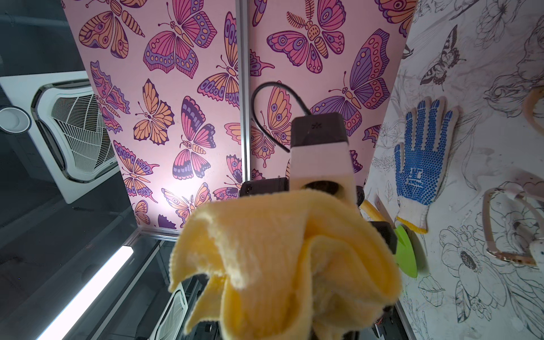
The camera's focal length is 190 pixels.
Measured from the camera, point (212, 91) sits behind point (445, 57) by 12 inches.
The 3D distance between point (211, 197) and point (59, 329) comes to 22 inches.
The vector from point (324, 40) to point (177, 193) has a length of 29 inches.
The camera is separated from point (211, 197) by 32 inches.
The camera is separated from point (59, 329) by 23 inches.
The nearer to the camera, of point (177, 193) and point (373, 107), is point (373, 107).
